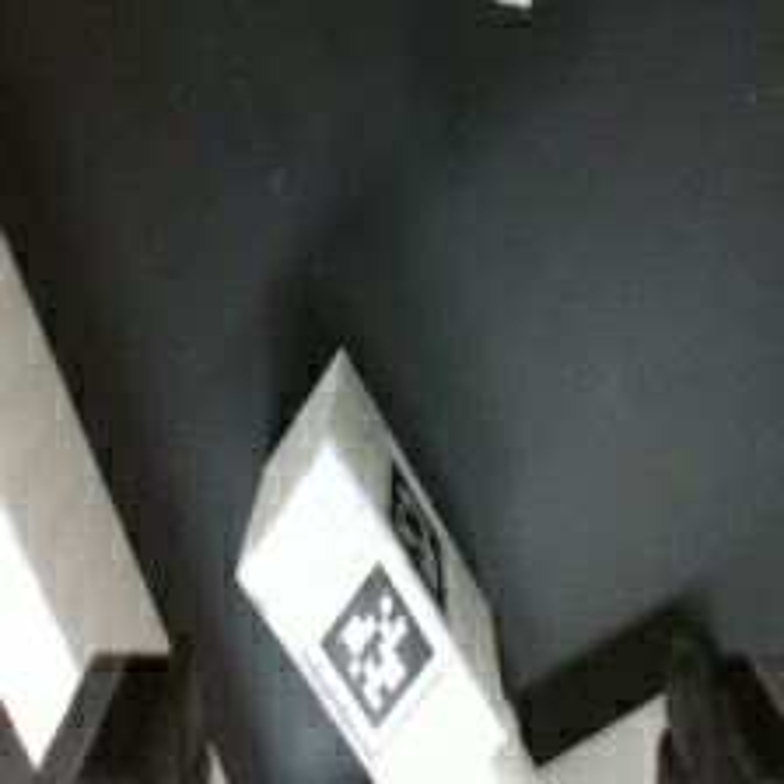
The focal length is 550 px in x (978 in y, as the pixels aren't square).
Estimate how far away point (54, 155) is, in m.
0.133
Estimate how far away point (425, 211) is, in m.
0.137
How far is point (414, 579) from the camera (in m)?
0.128
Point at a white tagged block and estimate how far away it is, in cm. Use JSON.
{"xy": [348, 558], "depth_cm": 12.5}
